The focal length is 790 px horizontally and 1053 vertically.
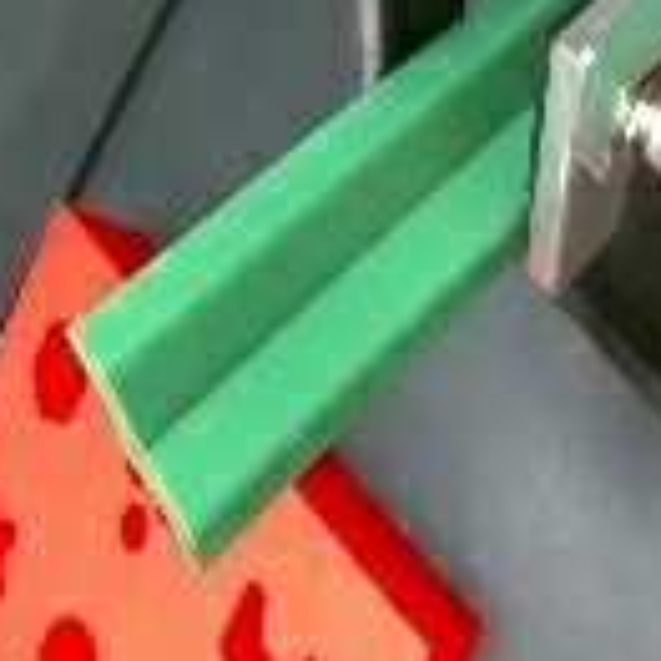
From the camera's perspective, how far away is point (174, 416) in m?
0.123

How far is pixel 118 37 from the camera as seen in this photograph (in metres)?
0.414

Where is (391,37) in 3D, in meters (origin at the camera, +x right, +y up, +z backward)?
(0.012, 0.041, -0.147)

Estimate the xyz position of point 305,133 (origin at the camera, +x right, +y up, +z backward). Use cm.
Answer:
(-1.1, 6.8, -36.7)

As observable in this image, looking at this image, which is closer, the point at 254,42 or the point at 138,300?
the point at 138,300

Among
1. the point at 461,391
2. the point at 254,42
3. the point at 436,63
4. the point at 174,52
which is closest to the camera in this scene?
the point at 436,63

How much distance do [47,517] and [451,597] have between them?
0.177 metres

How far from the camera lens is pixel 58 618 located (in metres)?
0.349

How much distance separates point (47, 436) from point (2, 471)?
1.19 inches

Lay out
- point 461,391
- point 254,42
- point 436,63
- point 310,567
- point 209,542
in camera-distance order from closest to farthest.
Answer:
point 209,542 < point 436,63 < point 310,567 < point 461,391 < point 254,42

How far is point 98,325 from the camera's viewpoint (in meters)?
0.117

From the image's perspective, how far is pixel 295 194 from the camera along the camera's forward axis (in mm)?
127

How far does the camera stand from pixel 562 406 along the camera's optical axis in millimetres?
292

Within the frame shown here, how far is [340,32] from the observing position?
0.363 metres

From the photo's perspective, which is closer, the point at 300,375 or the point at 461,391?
the point at 300,375

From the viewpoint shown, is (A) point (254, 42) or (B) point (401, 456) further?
(A) point (254, 42)

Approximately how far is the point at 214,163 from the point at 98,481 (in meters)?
0.126

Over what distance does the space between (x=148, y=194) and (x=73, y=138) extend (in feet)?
0.157

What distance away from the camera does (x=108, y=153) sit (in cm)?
43.3

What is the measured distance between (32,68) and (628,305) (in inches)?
12.01

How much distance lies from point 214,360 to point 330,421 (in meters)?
0.019

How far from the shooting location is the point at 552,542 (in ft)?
0.949

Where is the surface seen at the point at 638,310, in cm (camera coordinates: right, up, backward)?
(11.1, 0.5, -27.3)
